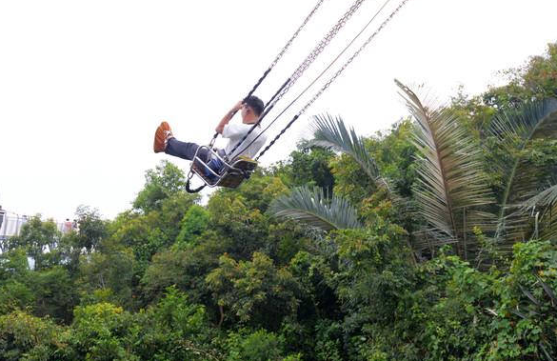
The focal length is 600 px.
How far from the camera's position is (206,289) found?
12.5 m

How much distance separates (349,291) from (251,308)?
3101mm

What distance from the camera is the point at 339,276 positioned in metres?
8.54

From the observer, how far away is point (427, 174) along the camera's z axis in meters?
8.12

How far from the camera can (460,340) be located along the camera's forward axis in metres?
6.57

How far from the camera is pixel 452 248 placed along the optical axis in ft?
27.1

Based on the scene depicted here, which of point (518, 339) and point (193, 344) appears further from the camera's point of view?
point (193, 344)

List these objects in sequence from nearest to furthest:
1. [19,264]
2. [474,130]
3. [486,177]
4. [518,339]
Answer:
1. [518,339]
2. [486,177]
3. [474,130]
4. [19,264]

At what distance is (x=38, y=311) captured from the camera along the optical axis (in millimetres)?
14533

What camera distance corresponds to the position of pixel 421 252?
872cm

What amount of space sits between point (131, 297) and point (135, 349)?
356 centimetres

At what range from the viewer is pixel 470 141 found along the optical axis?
790 centimetres

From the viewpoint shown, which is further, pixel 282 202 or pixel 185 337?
pixel 185 337

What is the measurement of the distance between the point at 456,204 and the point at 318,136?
2.14 m

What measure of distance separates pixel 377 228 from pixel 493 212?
6.34ft

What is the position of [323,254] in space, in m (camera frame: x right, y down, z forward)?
(0.73, 1.21, 9.77)

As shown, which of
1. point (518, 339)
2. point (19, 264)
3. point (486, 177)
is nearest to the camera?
point (518, 339)

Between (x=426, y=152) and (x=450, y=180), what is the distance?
0.49 m

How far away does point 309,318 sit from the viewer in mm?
11397

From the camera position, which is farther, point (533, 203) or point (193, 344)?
point (193, 344)

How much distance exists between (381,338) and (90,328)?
5.53 meters

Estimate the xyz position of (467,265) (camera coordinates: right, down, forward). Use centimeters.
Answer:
(211, 95, 674)

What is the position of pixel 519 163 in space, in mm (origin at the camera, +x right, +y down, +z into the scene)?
(3283, -234, 8182)
